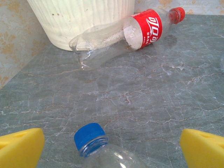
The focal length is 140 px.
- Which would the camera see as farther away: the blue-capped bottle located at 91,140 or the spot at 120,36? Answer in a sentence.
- Between the blue-capped bottle located at 91,140 and the spot at 120,36, the greater distance from the camera belongs to the spot at 120,36.
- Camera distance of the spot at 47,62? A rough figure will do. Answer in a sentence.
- The image puts the spot at 47,62 at a depth of 11 inches.
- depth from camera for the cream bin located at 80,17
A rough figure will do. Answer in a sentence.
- The distance between the lens and the cream bin located at 80,17 is 9 inches.
